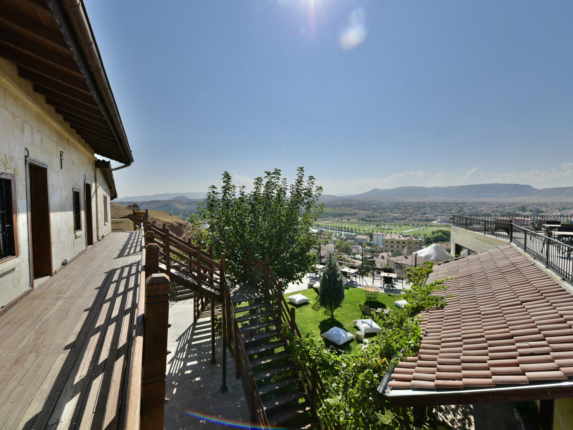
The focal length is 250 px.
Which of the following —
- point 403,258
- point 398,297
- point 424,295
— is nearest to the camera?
point 424,295

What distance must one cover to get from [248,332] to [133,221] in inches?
411

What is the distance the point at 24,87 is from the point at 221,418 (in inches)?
319

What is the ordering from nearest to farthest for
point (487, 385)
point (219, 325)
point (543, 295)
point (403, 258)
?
1. point (487, 385)
2. point (543, 295)
3. point (219, 325)
4. point (403, 258)

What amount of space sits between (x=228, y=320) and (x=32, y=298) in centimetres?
481

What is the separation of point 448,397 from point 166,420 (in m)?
6.57

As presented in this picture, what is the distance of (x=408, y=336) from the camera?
442 centimetres

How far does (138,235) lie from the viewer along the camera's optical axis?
37.1ft

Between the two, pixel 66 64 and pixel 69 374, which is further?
pixel 66 64

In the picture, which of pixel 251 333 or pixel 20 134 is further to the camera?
pixel 251 333

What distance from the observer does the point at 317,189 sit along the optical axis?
10.0 meters

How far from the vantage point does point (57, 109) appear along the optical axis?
17.6 feet

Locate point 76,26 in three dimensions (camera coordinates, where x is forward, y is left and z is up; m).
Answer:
(2.60, 2.30, 2.05)

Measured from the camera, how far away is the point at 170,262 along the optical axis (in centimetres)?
654

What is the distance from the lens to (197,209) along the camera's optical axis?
1030 cm

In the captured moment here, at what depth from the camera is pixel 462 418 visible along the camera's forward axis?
21.9 ft

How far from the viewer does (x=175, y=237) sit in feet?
23.1

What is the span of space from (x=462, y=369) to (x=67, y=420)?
4173 millimetres

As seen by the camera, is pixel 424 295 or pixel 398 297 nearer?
pixel 424 295

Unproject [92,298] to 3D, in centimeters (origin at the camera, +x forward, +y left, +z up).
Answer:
(372, 302, -130)

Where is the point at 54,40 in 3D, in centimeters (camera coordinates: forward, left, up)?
(277, 272, 203)

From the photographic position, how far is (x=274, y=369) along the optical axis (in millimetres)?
6524

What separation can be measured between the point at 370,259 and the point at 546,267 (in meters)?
54.3
